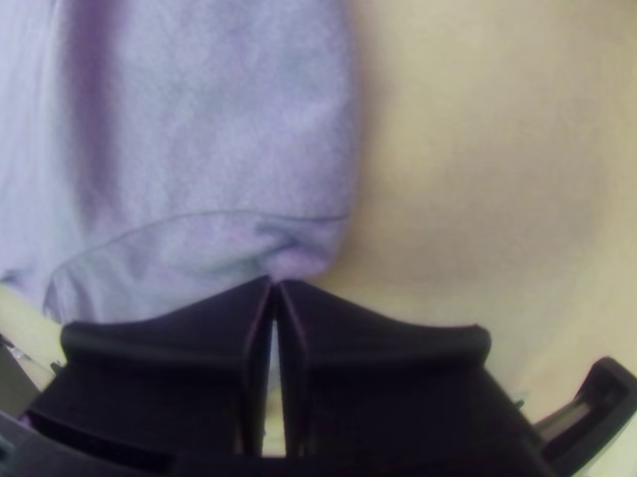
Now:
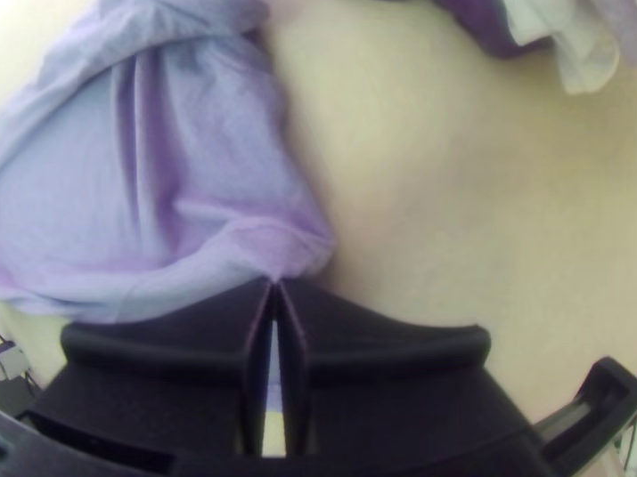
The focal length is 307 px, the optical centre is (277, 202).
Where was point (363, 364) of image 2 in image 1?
on the gripper
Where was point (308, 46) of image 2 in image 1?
out of view
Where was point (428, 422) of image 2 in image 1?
on the gripper
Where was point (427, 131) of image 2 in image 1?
out of view
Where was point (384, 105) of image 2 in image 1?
out of view
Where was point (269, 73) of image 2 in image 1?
out of view
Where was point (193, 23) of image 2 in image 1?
out of view
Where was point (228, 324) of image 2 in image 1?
on the gripper
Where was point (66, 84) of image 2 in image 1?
out of view
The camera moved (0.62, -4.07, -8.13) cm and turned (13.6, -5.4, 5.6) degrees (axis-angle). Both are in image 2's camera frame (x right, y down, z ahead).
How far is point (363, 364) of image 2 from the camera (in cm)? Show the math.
Same point in image 1: it moves with the camera, so can't triangulate
Depth by eye ≈ 3.9 cm
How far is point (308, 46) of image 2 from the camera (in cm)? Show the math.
Same point in image 1: out of view, so can't triangulate
Depth by eye ≈ 15.7 cm
